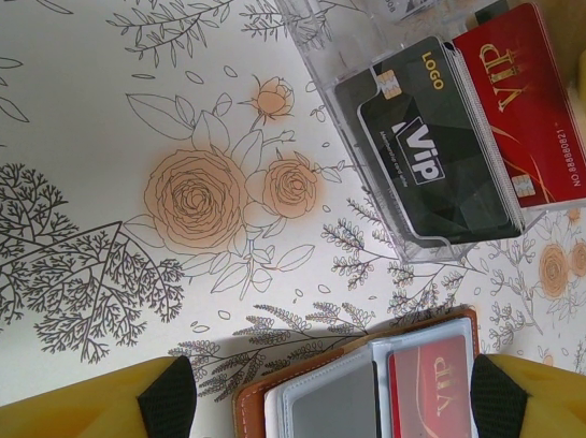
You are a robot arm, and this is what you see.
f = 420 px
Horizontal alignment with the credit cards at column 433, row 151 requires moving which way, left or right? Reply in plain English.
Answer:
Relative to the gripper, the credit cards at column 433, row 151 is on the right.
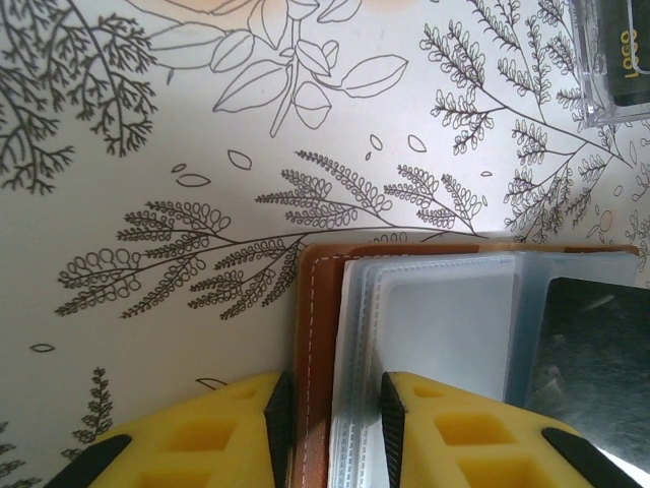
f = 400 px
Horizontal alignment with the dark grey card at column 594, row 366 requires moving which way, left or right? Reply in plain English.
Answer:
Relative to the gripper, the dark grey card at column 594, row 366 is on the right.
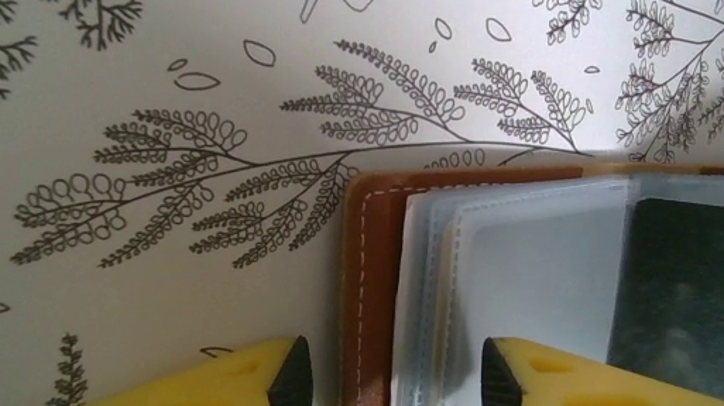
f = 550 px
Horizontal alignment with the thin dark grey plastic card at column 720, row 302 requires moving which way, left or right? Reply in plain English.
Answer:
Relative to the gripper, the thin dark grey plastic card at column 720, row 302 is on the right.
